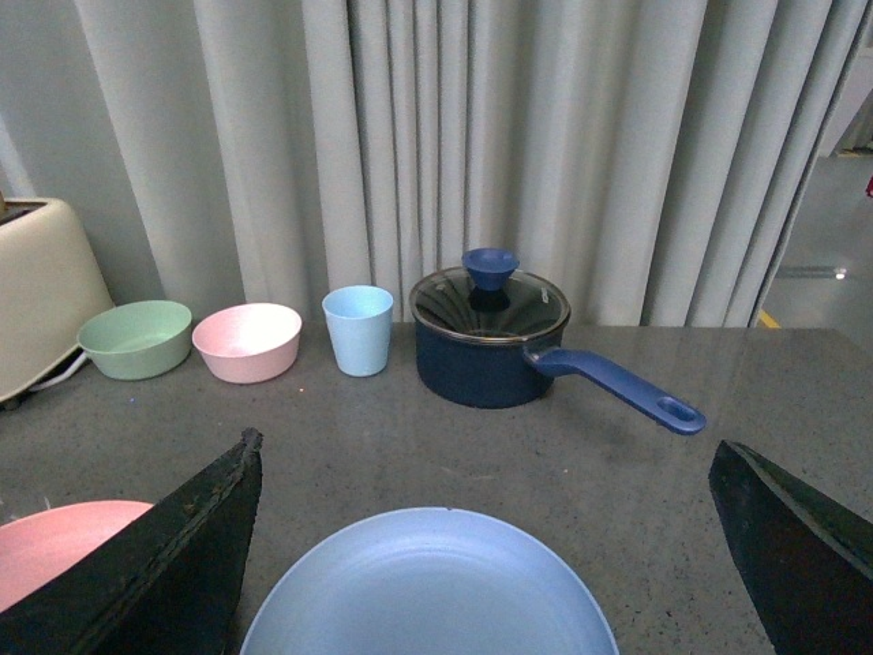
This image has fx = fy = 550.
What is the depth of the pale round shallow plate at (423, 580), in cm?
36.0
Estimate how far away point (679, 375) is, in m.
0.626
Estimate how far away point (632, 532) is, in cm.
42.5
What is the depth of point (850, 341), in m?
0.690
